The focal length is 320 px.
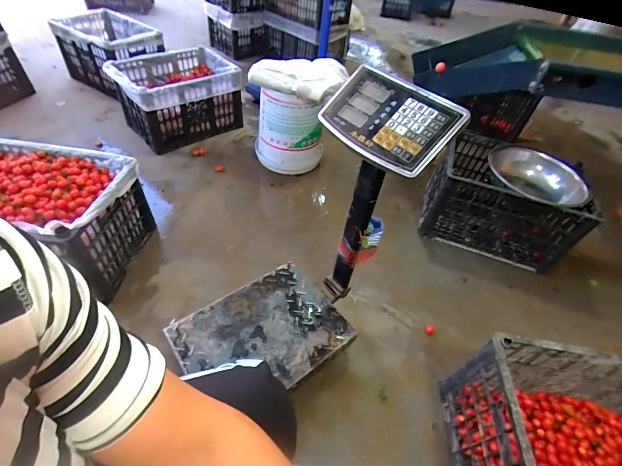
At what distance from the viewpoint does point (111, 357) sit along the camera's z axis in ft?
0.744

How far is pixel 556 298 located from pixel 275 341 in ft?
3.367

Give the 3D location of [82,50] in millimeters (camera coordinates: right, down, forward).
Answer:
(-1163, -932, 1638)

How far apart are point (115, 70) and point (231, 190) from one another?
698 millimetres

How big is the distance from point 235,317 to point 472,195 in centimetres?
87.2

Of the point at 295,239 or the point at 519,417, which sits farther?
the point at 295,239

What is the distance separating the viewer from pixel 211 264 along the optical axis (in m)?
1.084

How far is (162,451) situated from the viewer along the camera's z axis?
0.849 feet

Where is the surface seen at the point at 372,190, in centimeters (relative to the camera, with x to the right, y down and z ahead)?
(13.0, -9.0, 68.5)

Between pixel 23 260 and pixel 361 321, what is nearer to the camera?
pixel 23 260

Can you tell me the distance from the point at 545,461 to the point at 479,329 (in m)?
0.358

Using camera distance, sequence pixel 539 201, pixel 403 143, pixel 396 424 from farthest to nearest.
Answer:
pixel 539 201, pixel 396 424, pixel 403 143

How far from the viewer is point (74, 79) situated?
181.3cm

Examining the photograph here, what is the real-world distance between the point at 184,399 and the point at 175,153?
1.399 metres

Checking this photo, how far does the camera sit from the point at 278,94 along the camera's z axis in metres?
1.314

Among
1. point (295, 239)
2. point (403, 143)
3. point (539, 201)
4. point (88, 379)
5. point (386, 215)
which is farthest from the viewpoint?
point (386, 215)

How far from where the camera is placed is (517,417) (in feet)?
1.842

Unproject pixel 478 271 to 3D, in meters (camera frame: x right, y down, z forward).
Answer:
(0.599, 0.139, 1.147)

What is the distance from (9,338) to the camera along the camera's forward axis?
0.563 feet

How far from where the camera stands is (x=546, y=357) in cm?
68.4

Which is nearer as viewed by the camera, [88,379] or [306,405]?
[88,379]

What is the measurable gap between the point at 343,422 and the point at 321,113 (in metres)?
0.718

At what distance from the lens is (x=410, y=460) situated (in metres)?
0.732
